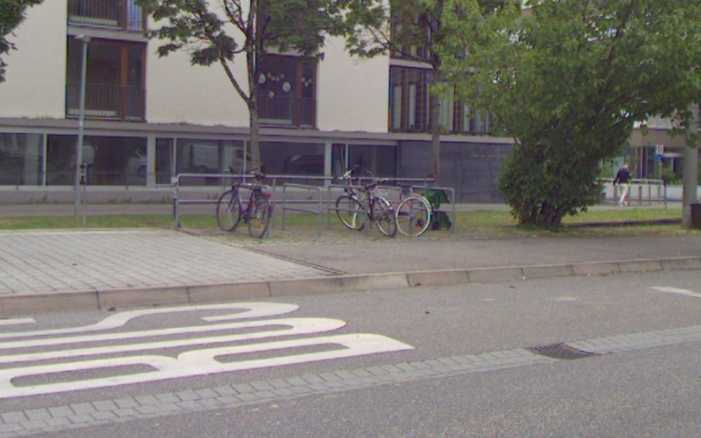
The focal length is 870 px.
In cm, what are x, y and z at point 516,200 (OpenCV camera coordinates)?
(331, -39, 1804)

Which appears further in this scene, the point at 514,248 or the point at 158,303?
the point at 514,248

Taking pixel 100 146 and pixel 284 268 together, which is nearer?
pixel 284 268

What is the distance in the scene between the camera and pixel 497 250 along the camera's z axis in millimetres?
12835

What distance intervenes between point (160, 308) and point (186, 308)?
264 millimetres

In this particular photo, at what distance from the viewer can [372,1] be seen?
26664mm

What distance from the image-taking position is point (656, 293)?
10.8 meters

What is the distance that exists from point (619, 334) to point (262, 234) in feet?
20.5

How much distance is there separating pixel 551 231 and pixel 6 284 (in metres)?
10.5

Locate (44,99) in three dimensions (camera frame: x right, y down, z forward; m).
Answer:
(-9.00, -3.38, 24.62)

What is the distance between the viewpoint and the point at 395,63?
32.6 metres

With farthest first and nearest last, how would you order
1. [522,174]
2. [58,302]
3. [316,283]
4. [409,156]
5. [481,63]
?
[409,156] > [522,174] > [481,63] > [316,283] > [58,302]

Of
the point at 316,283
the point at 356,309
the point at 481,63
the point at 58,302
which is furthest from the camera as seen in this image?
the point at 481,63

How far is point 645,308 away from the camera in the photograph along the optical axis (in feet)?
32.6

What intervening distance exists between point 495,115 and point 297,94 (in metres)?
16.4

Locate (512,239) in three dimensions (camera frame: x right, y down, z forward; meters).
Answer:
(2.58, 0.30, 14.42)

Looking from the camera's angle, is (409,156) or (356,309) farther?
(409,156)

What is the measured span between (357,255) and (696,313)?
13.1ft

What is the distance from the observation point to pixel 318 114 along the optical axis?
100 ft

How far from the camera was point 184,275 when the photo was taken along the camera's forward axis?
9255mm

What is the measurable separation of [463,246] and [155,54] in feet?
54.1

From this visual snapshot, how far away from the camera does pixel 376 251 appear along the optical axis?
12.0 meters

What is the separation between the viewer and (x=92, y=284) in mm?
8563
